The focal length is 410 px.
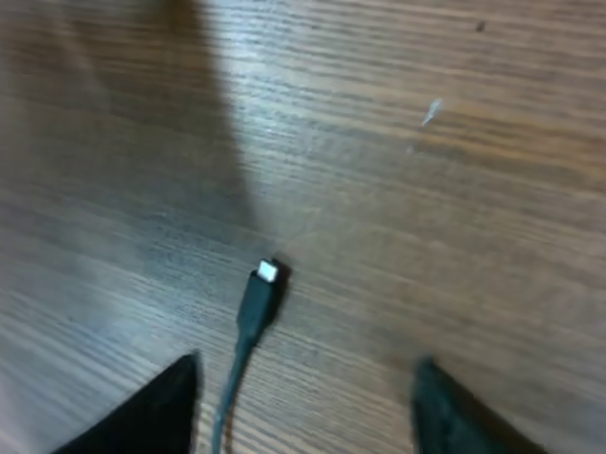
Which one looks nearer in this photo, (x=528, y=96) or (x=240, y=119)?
(x=528, y=96)

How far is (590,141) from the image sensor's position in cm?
11.6

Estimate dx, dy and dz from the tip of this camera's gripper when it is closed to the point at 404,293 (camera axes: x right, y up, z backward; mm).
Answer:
(34, 12, -46)

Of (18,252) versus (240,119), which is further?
(18,252)

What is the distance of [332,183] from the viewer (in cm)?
14.5

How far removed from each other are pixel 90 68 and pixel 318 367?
6.20 inches

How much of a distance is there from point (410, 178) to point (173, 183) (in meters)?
0.095

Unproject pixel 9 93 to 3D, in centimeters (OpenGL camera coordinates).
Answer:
(-14.0, 6.4, -19.5)

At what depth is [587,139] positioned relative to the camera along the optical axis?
116 millimetres

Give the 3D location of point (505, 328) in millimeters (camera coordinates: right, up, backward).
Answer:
(65, -33, -131)

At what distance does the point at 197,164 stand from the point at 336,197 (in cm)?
5.9

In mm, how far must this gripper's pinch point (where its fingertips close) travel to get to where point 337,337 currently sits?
59

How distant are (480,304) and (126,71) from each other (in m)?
0.163

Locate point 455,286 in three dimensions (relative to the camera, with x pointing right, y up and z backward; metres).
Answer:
(0.050, -0.020, -0.135)

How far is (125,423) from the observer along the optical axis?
62 mm

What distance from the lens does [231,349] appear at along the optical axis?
0.170 meters

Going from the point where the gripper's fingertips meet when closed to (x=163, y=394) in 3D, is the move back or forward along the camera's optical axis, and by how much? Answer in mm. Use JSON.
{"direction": "back", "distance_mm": 23}

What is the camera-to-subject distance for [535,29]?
117 mm

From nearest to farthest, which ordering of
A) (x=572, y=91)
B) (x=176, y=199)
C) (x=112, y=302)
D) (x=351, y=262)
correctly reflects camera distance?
1. (x=572, y=91)
2. (x=351, y=262)
3. (x=176, y=199)
4. (x=112, y=302)

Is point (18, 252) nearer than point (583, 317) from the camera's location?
No

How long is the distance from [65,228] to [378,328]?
152 millimetres

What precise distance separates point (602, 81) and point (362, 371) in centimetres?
11.9

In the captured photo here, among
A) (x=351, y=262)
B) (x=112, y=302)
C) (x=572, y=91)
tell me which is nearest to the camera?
(x=572, y=91)

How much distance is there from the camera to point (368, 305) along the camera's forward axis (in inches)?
5.76

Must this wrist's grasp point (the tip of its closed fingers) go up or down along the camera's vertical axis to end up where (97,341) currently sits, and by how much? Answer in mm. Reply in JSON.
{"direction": "down", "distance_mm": 21}

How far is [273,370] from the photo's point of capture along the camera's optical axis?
16.4cm

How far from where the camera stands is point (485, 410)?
6.8 centimetres
